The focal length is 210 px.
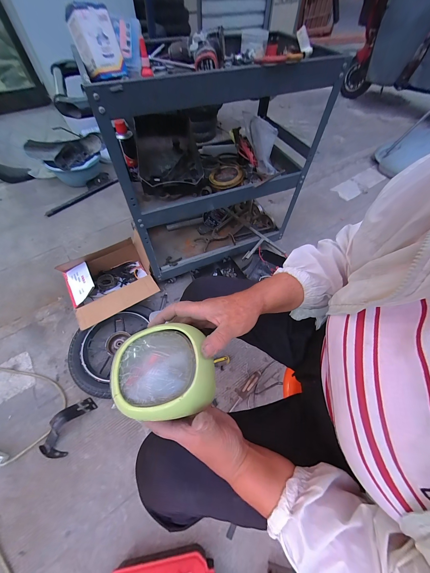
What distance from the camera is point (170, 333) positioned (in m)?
0.274

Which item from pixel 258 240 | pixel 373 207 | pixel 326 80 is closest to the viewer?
pixel 373 207

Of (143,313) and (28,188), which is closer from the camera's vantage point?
(143,313)

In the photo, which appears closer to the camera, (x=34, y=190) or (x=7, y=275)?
(x=7, y=275)

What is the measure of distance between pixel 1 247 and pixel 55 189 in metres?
0.492

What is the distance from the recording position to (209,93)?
1.617 feet

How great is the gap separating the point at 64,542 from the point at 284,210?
1671 millimetres

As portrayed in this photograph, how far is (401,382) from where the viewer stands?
7.71 inches

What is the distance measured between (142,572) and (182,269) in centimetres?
90.0

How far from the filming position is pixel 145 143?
2.933ft

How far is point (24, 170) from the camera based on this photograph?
1458mm

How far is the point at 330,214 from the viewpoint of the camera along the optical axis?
1.345 m

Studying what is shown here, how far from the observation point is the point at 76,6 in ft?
1.381

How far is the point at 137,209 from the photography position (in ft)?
2.167

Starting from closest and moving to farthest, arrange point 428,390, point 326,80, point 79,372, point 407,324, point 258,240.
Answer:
1. point 428,390
2. point 407,324
3. point 326,80
4. point 79,372
5. point 258,240

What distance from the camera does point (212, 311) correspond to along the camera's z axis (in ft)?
0.945

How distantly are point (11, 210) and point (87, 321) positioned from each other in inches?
44.53

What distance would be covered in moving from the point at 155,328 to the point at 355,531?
0.308 m

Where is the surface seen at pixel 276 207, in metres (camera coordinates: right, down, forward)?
(0.401, -0.509, 1.385)

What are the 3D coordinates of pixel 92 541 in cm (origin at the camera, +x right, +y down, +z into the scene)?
(-34.6, 72.0, 60.1)

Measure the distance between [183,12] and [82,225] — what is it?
1.497 meters

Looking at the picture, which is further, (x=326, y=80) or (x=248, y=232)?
(x=248, y=232)

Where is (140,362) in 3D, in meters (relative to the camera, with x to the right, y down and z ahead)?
(-0.087, 0.089, 0.249)
